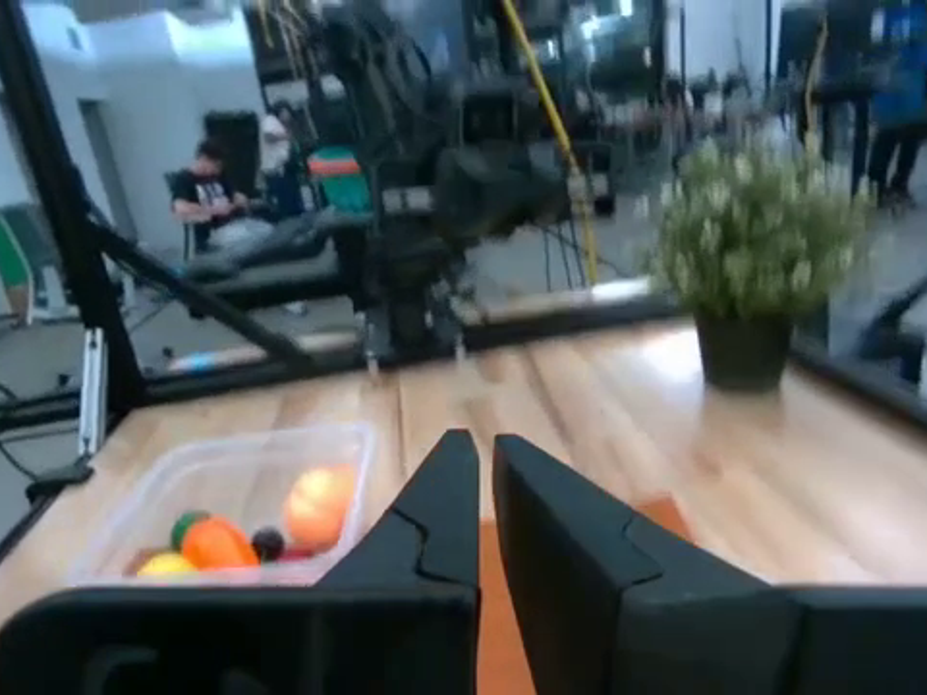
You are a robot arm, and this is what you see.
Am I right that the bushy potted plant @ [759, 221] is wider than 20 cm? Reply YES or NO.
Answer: NO.
